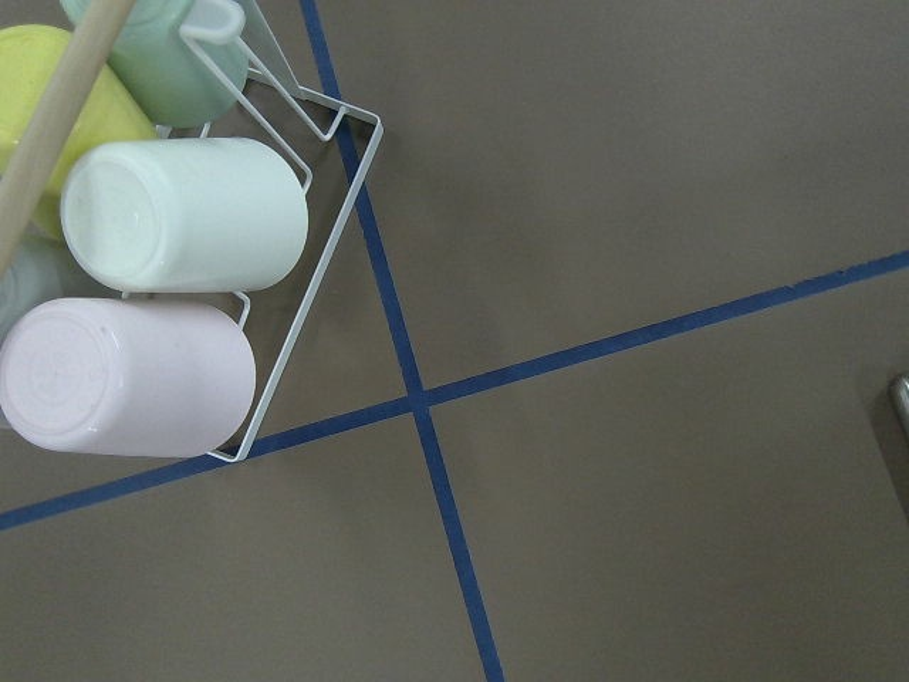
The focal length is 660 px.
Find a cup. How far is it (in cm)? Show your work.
Position in the image: (102, 375)
Opposite edges: (124, 454), (129, 302)
Apparent size = √((129 - 124)² + (454 - 302)²) = 152 px
Real size ≈ 6.1 cm
Depth = focal length · real size / apparent size = 660 · 6.1 / 152 = 26.5 cm
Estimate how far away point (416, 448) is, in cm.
39.7
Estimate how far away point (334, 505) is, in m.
0.395
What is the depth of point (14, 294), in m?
0.260
